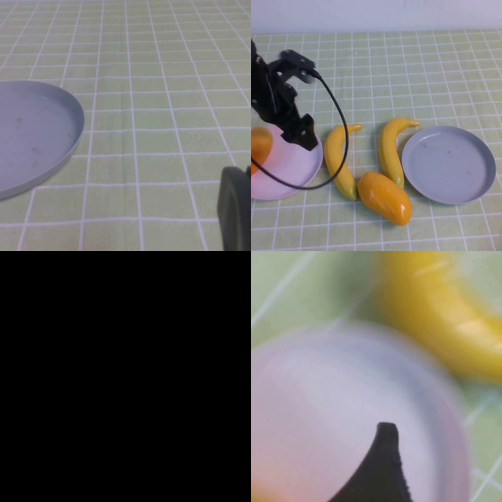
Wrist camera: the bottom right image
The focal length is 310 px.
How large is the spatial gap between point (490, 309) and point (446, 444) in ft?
0.32

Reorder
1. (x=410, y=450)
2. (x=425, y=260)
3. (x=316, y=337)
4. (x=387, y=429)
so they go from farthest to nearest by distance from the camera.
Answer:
(x=410, y=450)
(x=316, y=337)
(x=425, y=260)
(x=387, y=429)

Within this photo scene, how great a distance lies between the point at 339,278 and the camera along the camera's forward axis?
7.87 inches

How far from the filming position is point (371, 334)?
0.653ft

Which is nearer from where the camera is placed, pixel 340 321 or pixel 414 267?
pixel 414 267

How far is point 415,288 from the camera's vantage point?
0.17 meters

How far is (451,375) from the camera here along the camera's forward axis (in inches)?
8.58

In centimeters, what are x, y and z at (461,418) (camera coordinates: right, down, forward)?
(5.7, 2.8, 21.4)

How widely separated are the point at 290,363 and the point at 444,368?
9.9cm

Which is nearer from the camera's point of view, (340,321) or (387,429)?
(387,429)

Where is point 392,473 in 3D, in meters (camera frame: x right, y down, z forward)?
(0.004, 0.023, 0.076)

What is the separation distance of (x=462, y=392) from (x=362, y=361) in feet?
0.24

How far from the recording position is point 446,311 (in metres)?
0.17

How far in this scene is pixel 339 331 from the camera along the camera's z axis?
7.86 inches

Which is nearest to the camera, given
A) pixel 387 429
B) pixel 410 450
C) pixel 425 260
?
pixel 387 429

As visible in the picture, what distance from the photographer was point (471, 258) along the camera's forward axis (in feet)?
0.69

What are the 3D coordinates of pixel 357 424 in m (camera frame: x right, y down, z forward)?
(-0.013, 0.033, 0.213)

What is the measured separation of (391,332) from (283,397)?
0.08 meters

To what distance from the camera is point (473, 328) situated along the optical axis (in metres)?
0.18

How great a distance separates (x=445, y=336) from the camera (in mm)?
178

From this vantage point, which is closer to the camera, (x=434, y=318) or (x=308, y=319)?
(x=434, y=318)

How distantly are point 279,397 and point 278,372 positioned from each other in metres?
0.02

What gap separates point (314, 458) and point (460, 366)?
113mm
